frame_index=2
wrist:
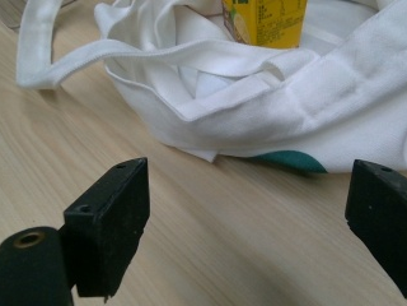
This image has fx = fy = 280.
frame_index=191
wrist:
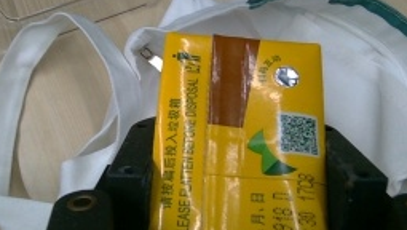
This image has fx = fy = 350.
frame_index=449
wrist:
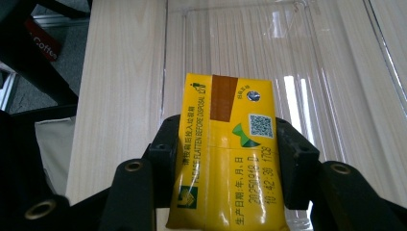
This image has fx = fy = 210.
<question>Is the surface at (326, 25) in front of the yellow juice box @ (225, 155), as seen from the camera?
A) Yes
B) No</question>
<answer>B</answer>
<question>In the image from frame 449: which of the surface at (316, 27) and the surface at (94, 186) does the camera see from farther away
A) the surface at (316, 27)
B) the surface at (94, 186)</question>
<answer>A</answer>
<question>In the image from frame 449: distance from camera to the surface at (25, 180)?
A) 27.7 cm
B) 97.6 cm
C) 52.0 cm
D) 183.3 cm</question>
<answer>A</answer>
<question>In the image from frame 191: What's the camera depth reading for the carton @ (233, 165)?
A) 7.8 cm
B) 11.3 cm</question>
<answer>A</answer>
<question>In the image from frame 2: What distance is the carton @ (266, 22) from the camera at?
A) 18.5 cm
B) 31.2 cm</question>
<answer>A</answer>
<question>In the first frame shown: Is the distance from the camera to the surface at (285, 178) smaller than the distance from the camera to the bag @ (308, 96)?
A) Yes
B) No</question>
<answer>B</answer>
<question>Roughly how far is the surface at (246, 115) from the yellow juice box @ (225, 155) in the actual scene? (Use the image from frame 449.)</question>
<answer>1.9 cm</answer>
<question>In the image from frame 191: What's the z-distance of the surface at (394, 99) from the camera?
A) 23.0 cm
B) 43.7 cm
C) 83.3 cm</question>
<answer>A</answer>
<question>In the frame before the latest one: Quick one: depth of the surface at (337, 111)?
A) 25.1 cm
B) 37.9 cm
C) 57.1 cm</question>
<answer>A</answer>
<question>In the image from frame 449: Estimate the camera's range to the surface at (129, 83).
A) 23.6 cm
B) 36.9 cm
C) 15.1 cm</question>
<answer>A</answer>
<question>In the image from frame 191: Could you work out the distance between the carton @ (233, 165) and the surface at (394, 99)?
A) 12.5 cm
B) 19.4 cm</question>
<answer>B</answer>
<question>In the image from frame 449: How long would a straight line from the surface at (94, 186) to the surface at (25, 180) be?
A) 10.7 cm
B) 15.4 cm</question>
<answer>B</answer>
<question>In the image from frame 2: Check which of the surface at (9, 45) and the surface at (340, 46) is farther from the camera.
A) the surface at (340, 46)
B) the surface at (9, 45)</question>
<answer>B</answer>
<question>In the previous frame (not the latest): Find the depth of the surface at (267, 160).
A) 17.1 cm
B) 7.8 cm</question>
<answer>B</answer>
